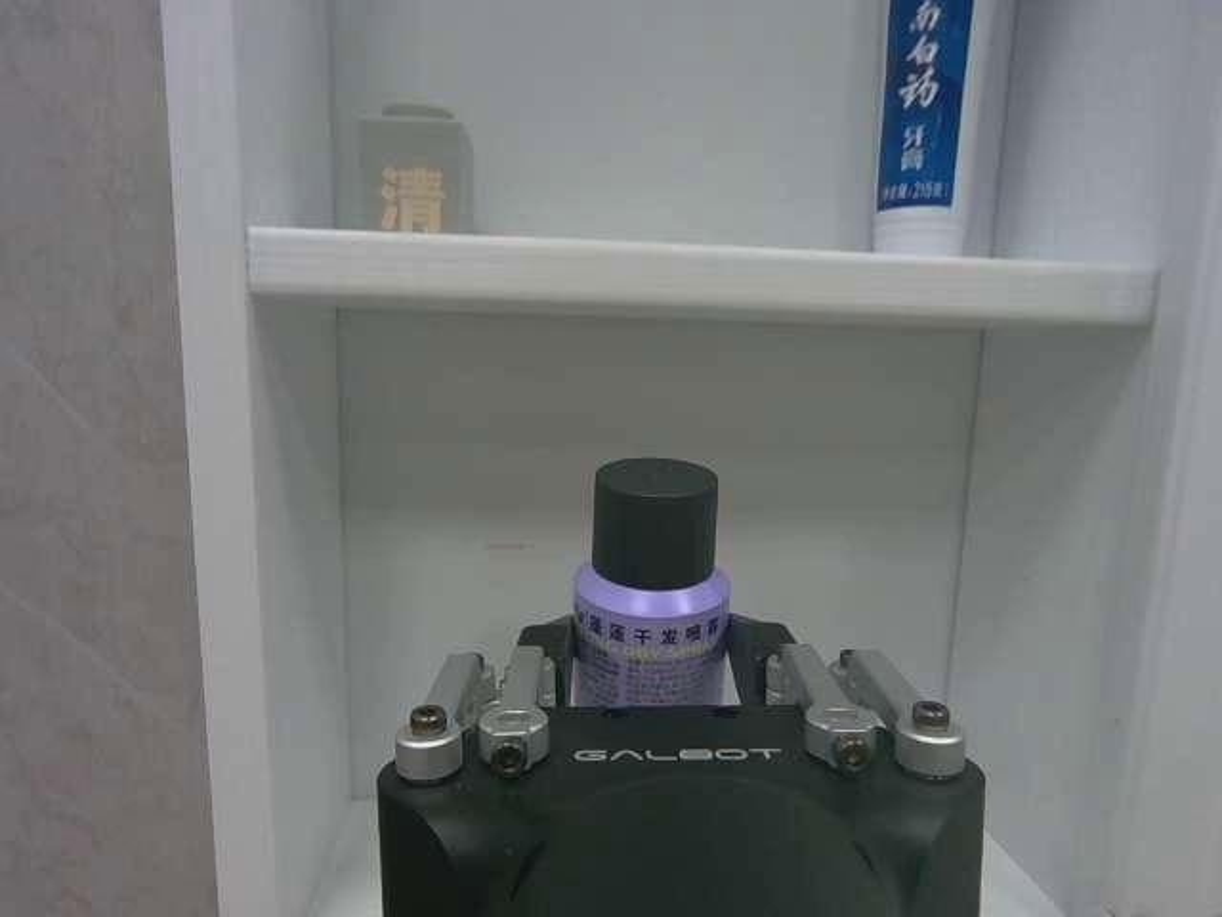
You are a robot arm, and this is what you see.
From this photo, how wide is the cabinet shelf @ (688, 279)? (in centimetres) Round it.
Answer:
It measures about 2 centimetres.
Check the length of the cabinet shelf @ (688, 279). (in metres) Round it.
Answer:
I'd put the cabinet shelf @ (688, 279) at 0.25 metres.
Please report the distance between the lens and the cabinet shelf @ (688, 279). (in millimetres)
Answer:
Maybe 201 millimetres.
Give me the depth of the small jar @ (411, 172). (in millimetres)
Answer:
About 224 millimetres.
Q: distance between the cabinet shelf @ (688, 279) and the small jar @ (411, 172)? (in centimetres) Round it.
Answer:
Just about 9 centimetres.
